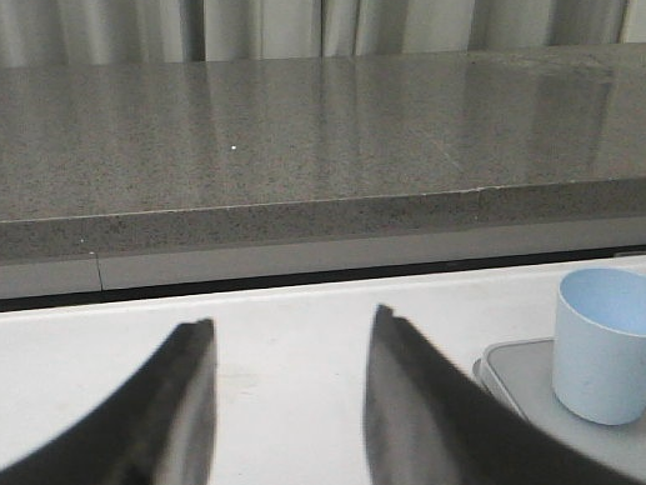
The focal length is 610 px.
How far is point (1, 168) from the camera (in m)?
0.65
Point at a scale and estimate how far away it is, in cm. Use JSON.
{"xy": [645, 449], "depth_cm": 38.3}
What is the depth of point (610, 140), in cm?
71.6
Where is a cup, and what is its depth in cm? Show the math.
Location: (606, 374)
Endpoints: (572, 410), (638, 274)
Apparent span = √((638 - 572)² + (410 - 274)²) = 151 px
Real span ≈ 9.9 cm
Distance from the camera = focal length · real span / apparent span = 610 · 9.9 / 151 = 40.0 cm
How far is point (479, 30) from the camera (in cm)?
117.5
